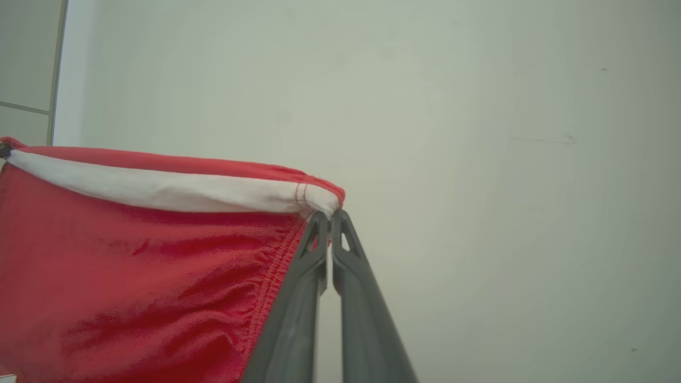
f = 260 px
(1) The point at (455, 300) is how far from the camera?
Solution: About 468 mm.
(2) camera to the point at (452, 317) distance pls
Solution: About 468 mm.
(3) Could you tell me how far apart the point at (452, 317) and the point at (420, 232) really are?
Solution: About 164 mm.
